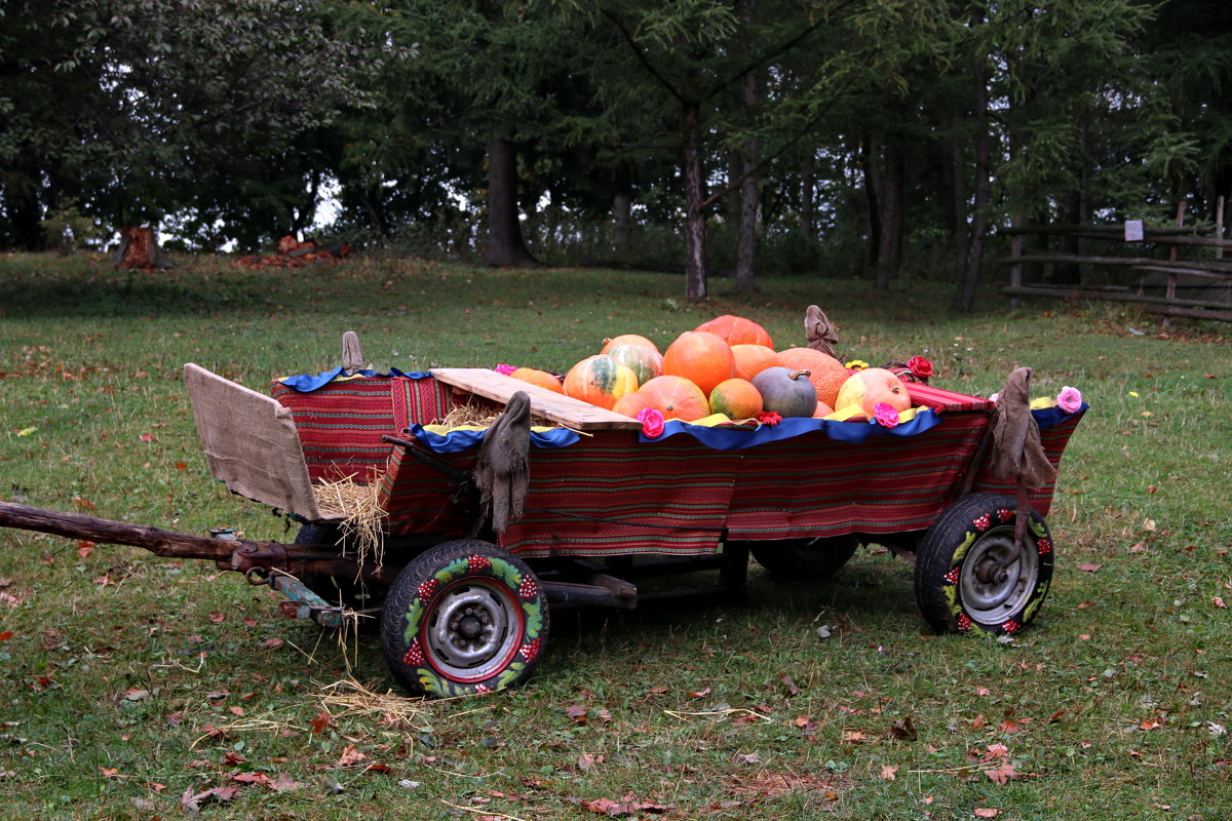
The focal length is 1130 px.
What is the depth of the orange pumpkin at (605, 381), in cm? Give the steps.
Endpoints: (570, 368), (636, 391)
Actual span ≈ 35.0 cm
Span in the image = √((636 − 570)² + (391 − 368)²) = 70 px
Distance = focal length × actual span / span in the image = 1130 × 35.0 / 70 = 565.0 cm
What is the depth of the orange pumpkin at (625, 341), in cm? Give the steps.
Endpoints: (600, 351), (658, 349)
Actual span ≈ 32.1 cm
Span in the image = √((658 − 600)² + (351 − 349)²) = 58 px
Distance = focal length × actual span / span in the image = 1130 × 32.1 / 58 = 625.4 cm
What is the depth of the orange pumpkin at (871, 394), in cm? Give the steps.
Endpoints: (834, 409), (908, 392)
Actual span ≈ 39.1 cm
Span in the image = √((908 − 834)² + (409 − 392)²) = 76 px
Distance = focal length × actual span / span in the image = 1130 × 39.1 / 76 = 581.4 cm
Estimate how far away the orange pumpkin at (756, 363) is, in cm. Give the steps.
Endpoints: (734, 362), (777, 362)
Actual span ≈ 23.3 cm
Span in the image = 777 − 734 = 43 px
Distance = focal length × actual span / span in the image = 1130 × 23.3 / 43 = 612.3 cm
